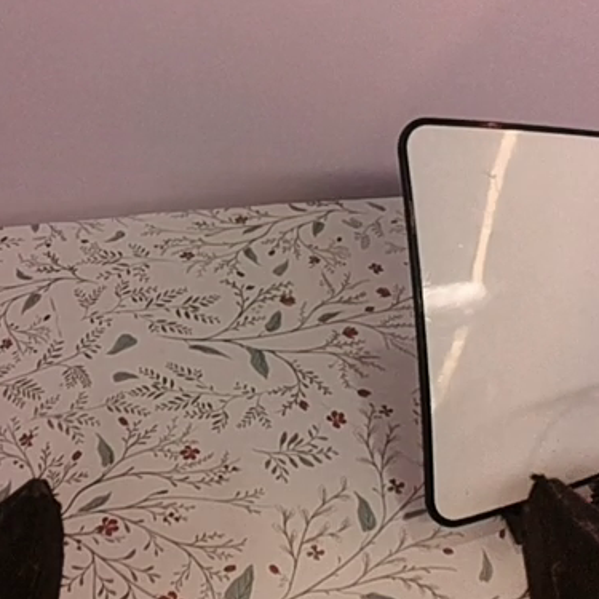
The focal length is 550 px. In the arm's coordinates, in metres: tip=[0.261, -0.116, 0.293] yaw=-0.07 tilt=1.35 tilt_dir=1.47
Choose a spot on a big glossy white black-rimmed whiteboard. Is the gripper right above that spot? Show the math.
Big glossy white black-rimmed whiteboard: at (575, 272)
Going straight down, the gripper lands: below the picture
Gap right in the picture ≈ 0.245 m
Gap up in the picture ≈ 0.255 m
Picture right, in the arm's axes = (cos(yaw), sin(yaw)) = (cos(-0.07), sin(-0.07)) = (0.998, -0.070)
Picture up, in the arm's axes = (-sin(yaw), cos(yaw)) = (0.070, 0.998)
Move = gap right · picture right + gap up · picture up = 0.245 · (0.998, -0.070) + 0.255 · (0.070, 0.998) = (0.262, 0.237) m
New position = tip + move = (0.261, -0.116) + (0.262, 0.237) = (0.523, 0.121) m
Length of the move = √(0.262² + 0.237²) = 0.353 m
Lined up (within 0.02 m)? 0.353 ≥ 0.02, so no
